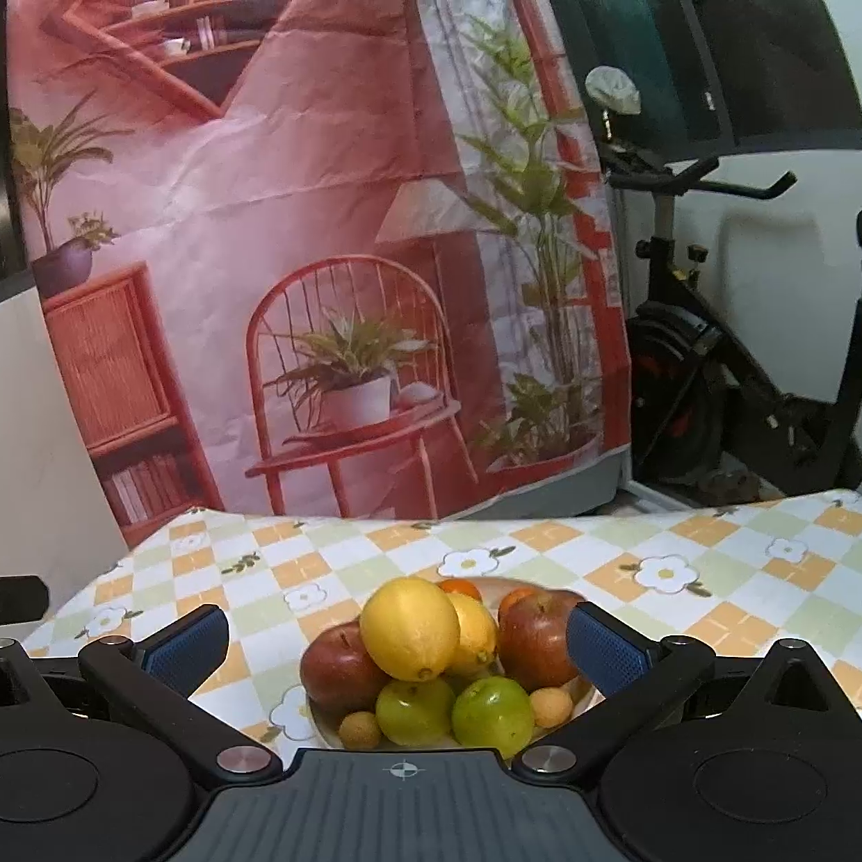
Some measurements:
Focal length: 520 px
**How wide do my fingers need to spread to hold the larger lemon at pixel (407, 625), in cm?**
Approx. 5.7 centimeters

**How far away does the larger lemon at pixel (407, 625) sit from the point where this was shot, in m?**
Approx. 0.270 meters

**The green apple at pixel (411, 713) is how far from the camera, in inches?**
Approx. 10.7 inches

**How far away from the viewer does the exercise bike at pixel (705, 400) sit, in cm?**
Approx. 111.6 centimeters

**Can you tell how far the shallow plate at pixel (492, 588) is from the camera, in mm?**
Approx. 393 millimeters

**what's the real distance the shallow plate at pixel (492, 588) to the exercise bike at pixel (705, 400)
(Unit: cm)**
Approx. 104.2 centimeters

